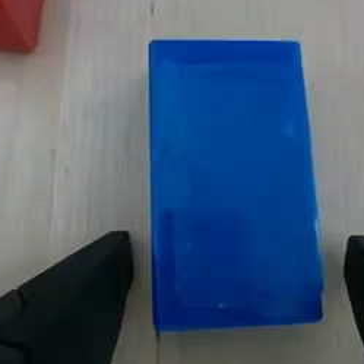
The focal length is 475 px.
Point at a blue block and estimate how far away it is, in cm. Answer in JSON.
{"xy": [234, 182], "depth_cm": 9.7}
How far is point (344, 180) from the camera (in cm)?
11.6
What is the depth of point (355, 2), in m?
0.125
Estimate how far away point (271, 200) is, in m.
0.097
